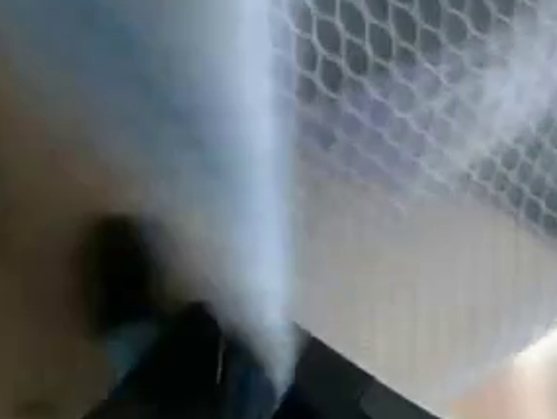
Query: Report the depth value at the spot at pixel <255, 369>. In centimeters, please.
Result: 8.8
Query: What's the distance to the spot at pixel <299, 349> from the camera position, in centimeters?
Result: 8.4
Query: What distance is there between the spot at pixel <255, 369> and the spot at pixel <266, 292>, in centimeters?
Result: 2.6
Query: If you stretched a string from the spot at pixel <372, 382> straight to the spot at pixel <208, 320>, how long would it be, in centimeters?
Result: 2.9
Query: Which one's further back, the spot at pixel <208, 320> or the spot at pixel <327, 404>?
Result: spot at pixel <208, 320>
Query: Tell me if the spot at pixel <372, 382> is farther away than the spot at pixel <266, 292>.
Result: nope
